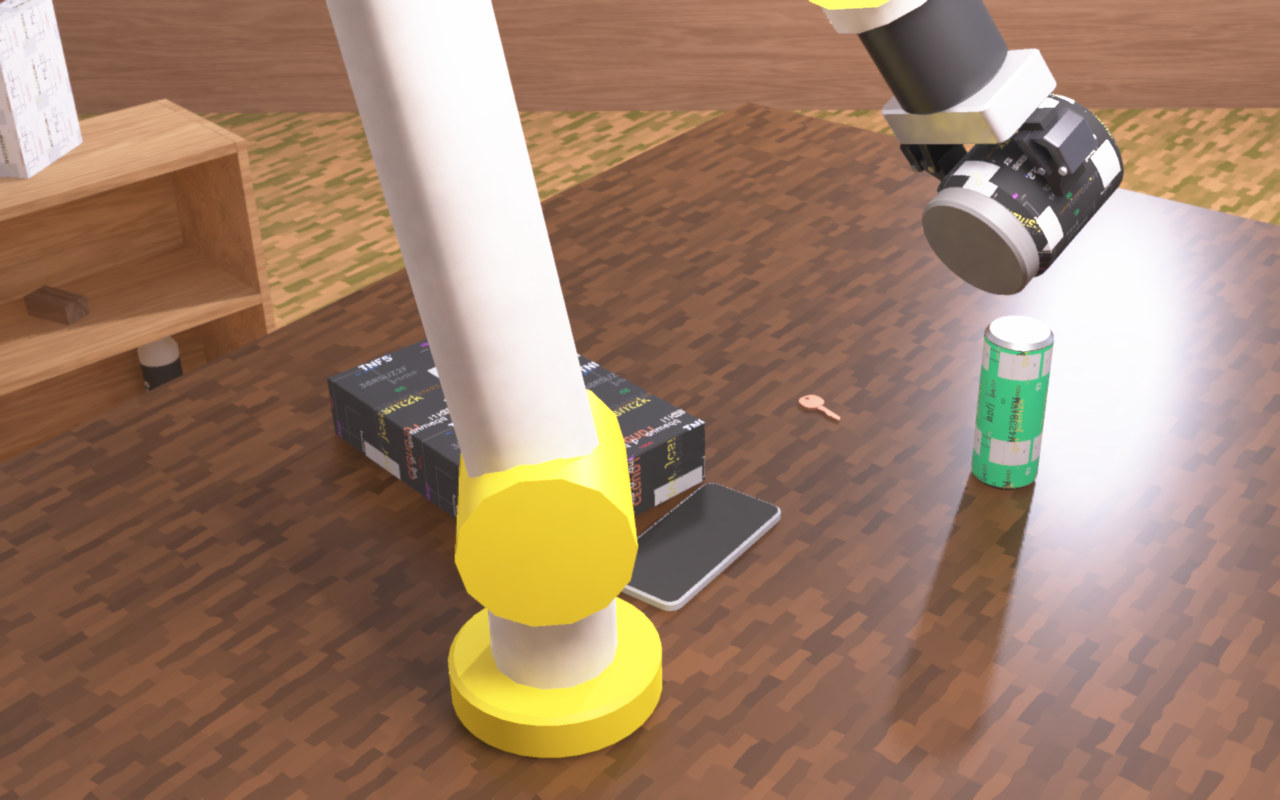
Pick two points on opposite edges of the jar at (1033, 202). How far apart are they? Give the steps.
True span ≈ 7.6 cm
Endpoints: (972, 147), (1074, 238)
Span in pixels = √((1074 − 972)² + (238 − 147)²) = 137 px
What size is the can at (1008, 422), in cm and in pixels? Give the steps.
True span ≈ 13.9 cm
Endpoints: (1000, 488), (1021, 317)
Span in pixels = √((1021 − 1000)² + (488 − 317)²) = 172 px
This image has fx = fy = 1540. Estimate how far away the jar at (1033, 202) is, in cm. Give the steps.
Distance from the camera = focal length × true span ÷ span in pixels = 1540 × 7.6 ÷ 137 = 85.4 cm
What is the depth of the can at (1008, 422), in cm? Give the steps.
Distance from the camera = focal length × true span ÷ span in pixels = 1540 × 13.9 ÷ 172 = 124.5 cm
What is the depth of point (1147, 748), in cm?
98.1
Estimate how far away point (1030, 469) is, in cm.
123.0
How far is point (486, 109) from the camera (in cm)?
80.7
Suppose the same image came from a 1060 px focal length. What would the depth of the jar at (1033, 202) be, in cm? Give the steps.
Distance from the camera = focal length × true span ÷ span in pixels = 1060 × 7.6 ÷ 137 = 58.8 cm
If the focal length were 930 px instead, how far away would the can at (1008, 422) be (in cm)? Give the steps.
Distance from the camera = focal length × true span ÷ span in pixels = 930 × 13.9 ÷ 172 = 75.2 cm
